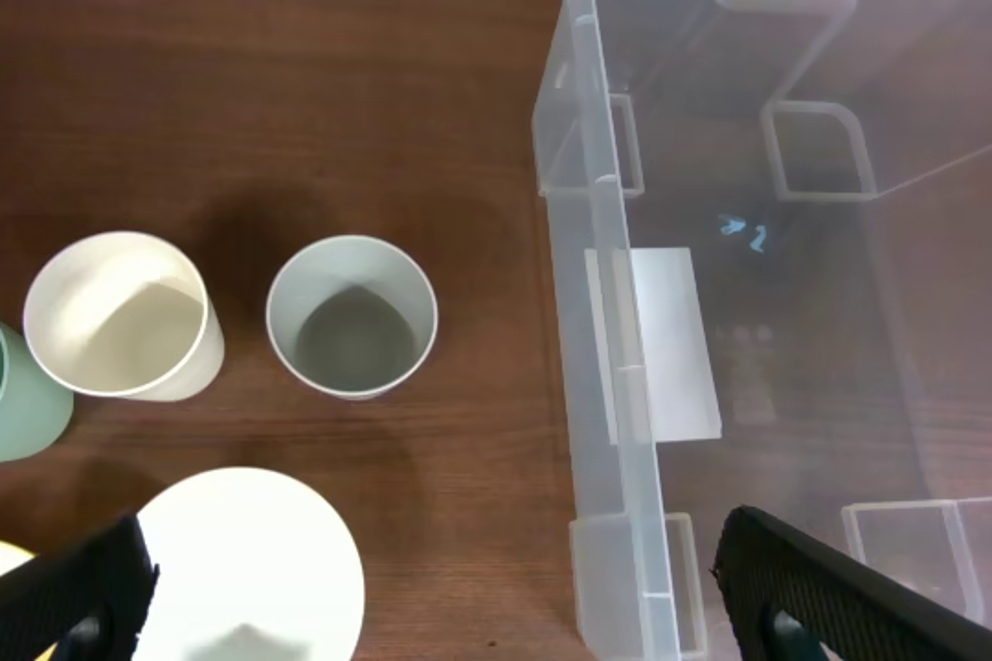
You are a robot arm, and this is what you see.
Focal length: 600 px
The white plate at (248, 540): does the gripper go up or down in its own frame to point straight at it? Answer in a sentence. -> It's down in the gripper's frame.
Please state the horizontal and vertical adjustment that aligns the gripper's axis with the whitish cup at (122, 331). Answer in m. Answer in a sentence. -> Move 0.175 metres left and 0.071 metres down.
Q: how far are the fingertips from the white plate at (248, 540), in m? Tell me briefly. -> Around 0.248 metres to the white plate at (248, 540).
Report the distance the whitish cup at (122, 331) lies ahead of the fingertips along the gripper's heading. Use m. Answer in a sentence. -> It's 0.221 metres.
